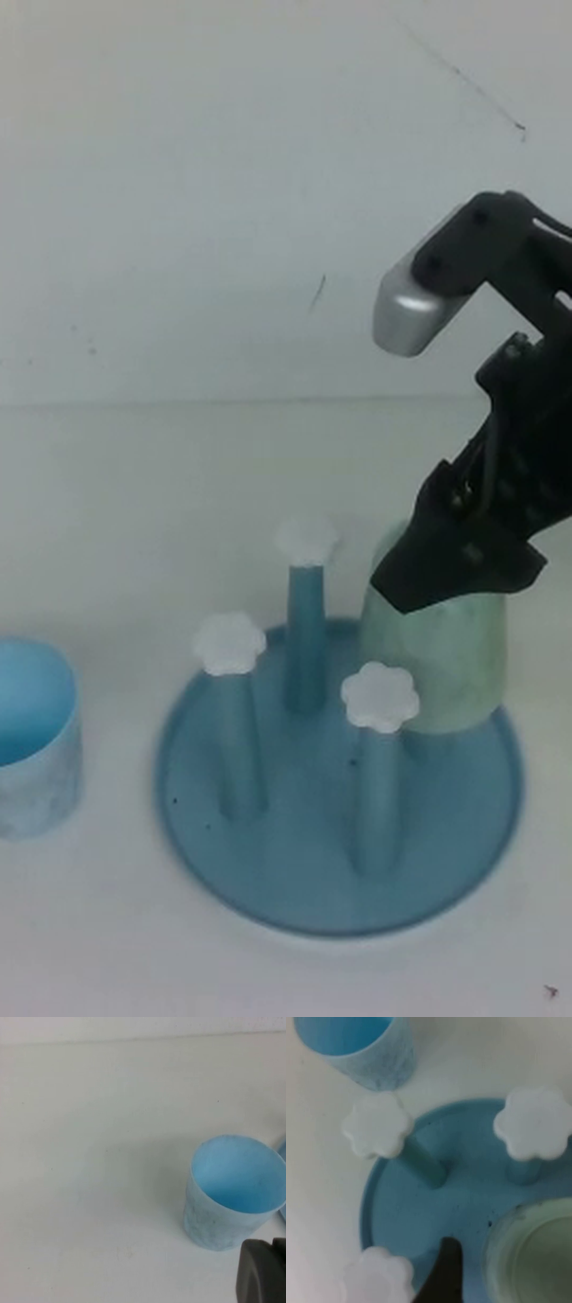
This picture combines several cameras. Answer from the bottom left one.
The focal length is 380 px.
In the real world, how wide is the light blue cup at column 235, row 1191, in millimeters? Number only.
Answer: 77
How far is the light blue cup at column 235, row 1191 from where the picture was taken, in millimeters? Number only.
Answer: 356
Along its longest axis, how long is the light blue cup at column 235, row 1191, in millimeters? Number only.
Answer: 109
